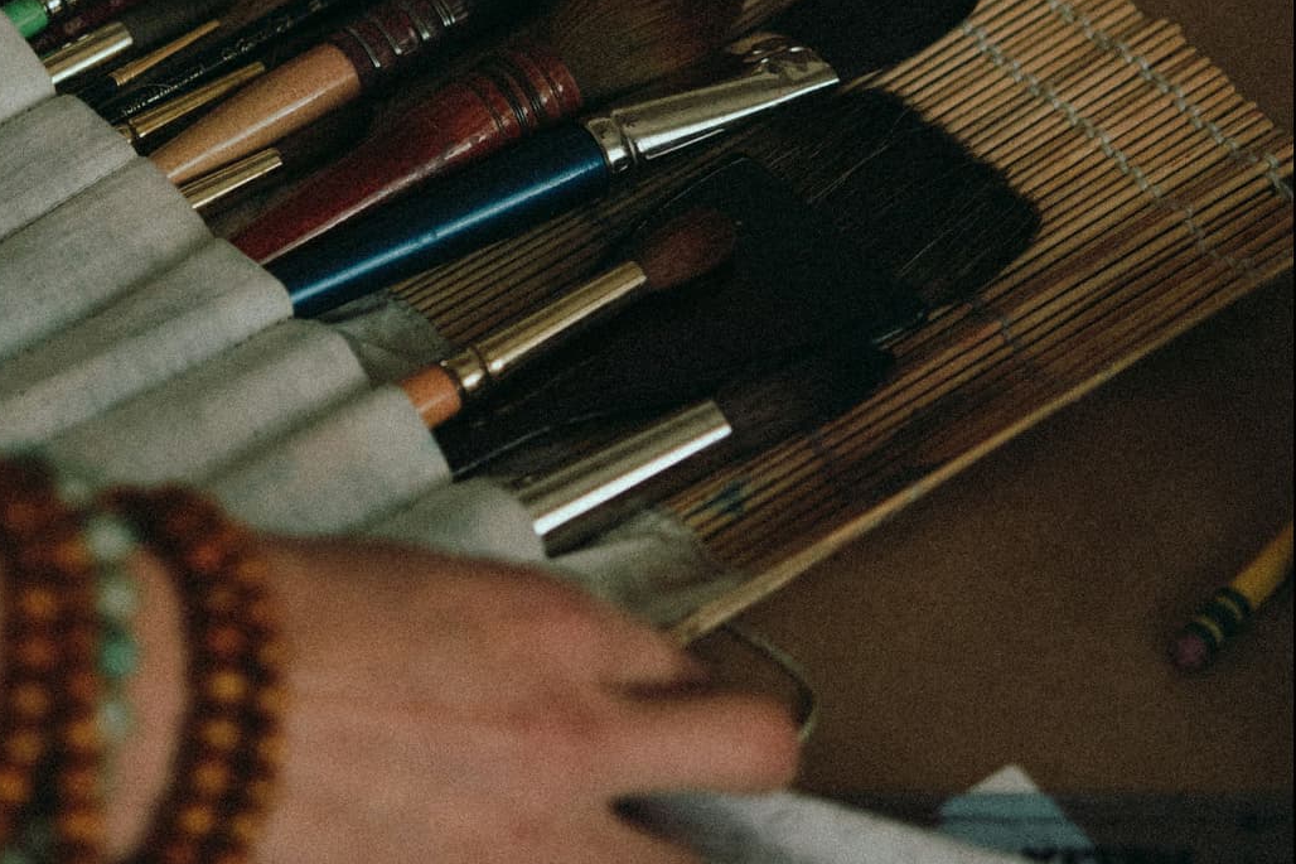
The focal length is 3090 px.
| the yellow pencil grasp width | 7 mm |
